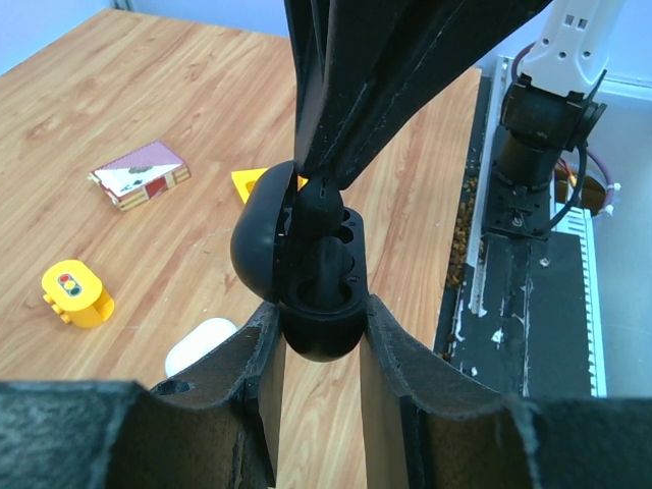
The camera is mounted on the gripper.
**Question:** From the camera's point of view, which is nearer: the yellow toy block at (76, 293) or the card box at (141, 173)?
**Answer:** The yellow toy block.

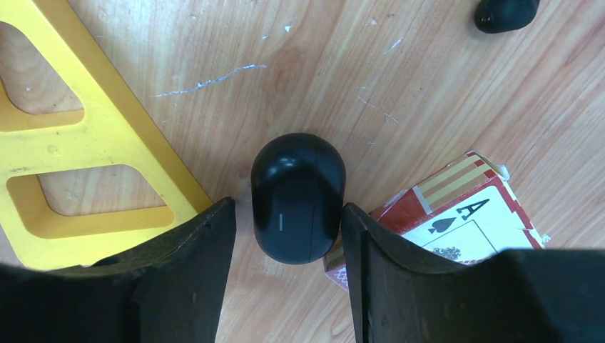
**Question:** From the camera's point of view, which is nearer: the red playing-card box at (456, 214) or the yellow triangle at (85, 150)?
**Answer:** The yellow triangle.

